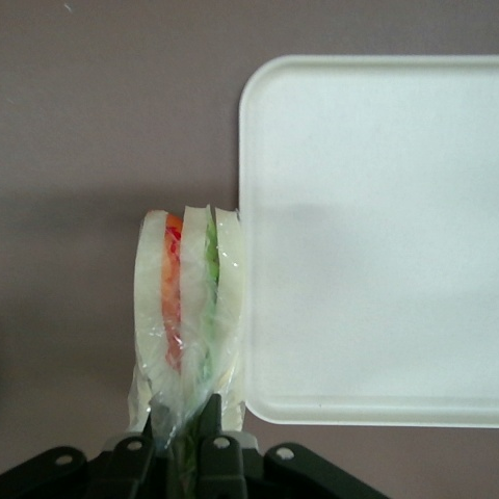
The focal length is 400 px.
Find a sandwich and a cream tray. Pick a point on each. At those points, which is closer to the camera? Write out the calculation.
Sandwich: pixel (188, 301), depth ≈ 15.5 cm
Cream tray: pixel (405, 239), depth ≈ 29.1 cm
Comparison: 15.5 < 29.1
Closer: sandwich
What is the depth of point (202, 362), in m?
0.144
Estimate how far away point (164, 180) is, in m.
0.287
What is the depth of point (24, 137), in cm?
28.3
